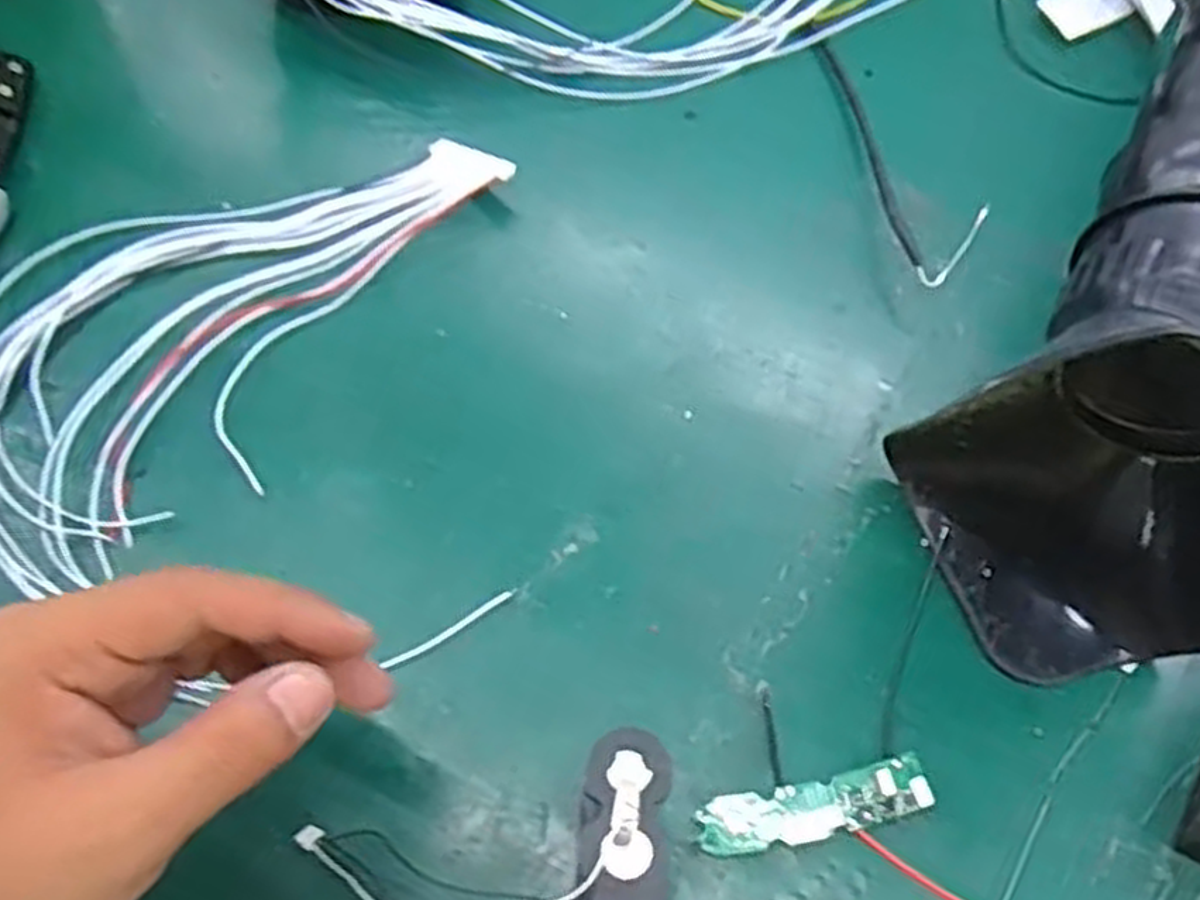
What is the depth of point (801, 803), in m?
0.36
